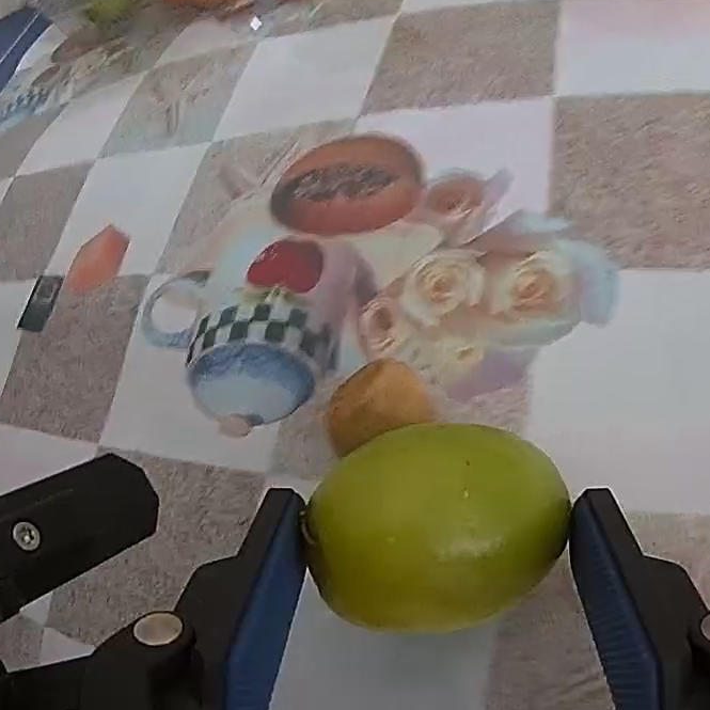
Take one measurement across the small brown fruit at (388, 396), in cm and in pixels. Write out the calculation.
True size ≈ 2.5 cm
Opposite edges: (323, 422), (425, 383)
Size in the image = √((425 − 323)² + (422 − 383)²) = 109 px
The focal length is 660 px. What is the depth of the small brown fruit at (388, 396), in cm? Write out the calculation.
Distance from the camera = focal length × true size / size in the image = 660 × 2.5 / 109 = 15.1 cm
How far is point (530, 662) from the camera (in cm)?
12.3
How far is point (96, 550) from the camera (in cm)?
9.3
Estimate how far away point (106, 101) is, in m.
0.280
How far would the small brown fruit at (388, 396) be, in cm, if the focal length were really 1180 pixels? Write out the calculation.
Distance from the camera = focal length × true size / size in the image = 1180 × 2.5 / 109 = 27.1 cm
